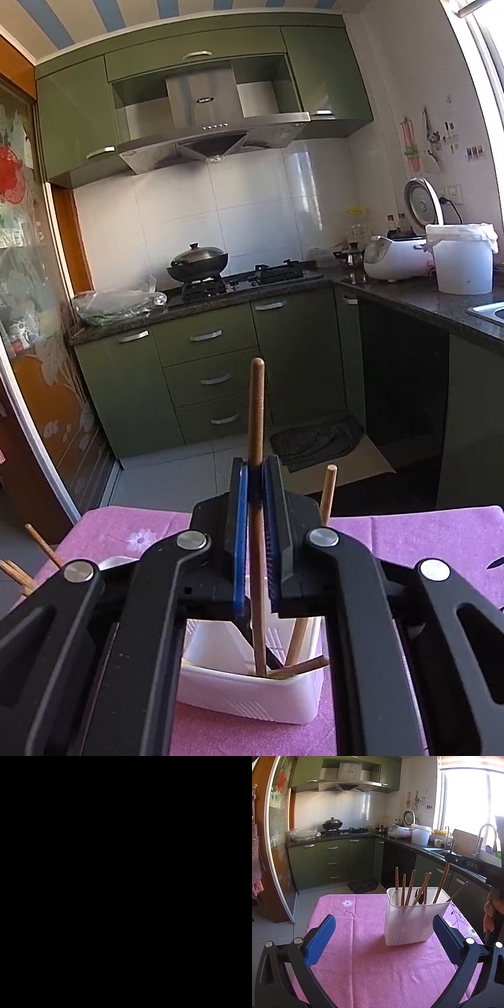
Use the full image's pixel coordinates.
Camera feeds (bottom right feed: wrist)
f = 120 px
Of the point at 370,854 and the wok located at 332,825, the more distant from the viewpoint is the point at 370,854.
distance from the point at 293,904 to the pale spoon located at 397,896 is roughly 1.6 metres
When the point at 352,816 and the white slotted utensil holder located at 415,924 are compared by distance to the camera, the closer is the white slotted utensil holder located at 415,924.
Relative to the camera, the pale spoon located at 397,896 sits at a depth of 0.2 metres.
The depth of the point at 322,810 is 1.6 metres.
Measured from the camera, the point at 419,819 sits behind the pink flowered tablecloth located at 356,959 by 1.3 metres.
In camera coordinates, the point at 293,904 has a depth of 1.3 metres.
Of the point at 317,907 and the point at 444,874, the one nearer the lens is the point at 444,874.
